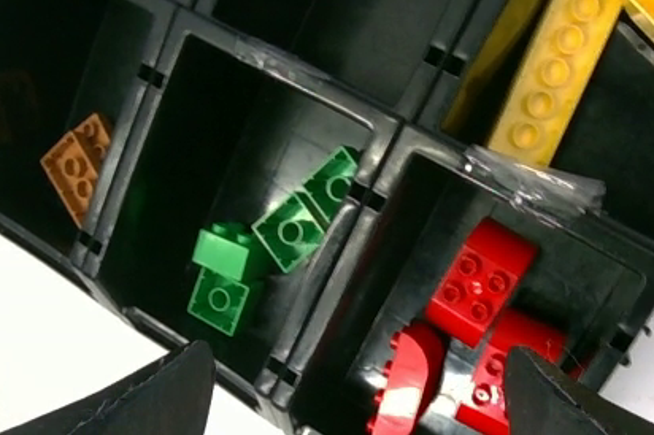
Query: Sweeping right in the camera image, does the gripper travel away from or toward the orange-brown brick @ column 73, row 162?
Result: Away from.
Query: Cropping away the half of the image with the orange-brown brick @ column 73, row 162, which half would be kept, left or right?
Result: Right.
